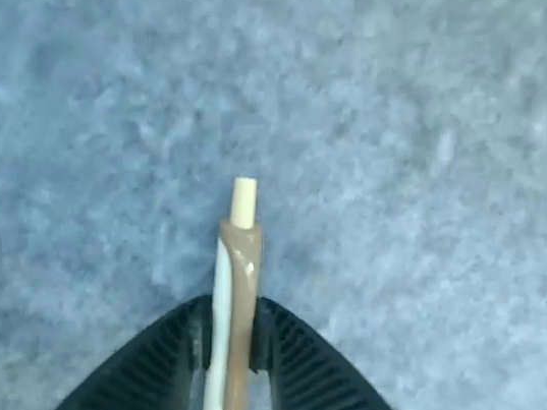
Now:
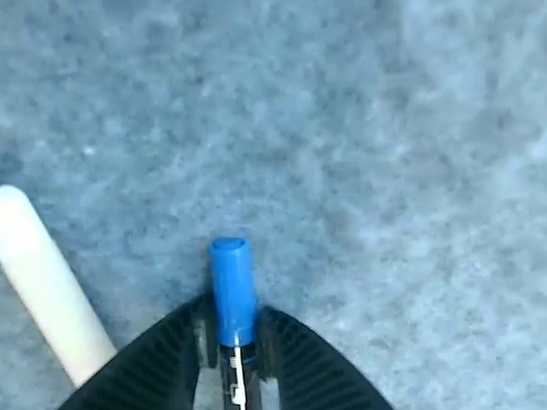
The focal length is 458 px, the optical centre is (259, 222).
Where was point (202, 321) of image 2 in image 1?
on the gripper
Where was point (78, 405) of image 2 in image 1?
on the gripper
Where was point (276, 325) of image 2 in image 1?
on the gripper
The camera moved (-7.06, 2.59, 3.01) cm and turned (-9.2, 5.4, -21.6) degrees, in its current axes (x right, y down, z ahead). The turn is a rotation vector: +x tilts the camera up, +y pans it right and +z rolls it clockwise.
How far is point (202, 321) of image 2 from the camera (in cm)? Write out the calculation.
In image 1: it moves with the camera, so can't triangulate
Depth by eye ≈ 11.5 cm
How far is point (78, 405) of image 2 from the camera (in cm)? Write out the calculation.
In image 1: it moves with the camera, so can't triangulate
Depth by eye ≈ 8.7 cm
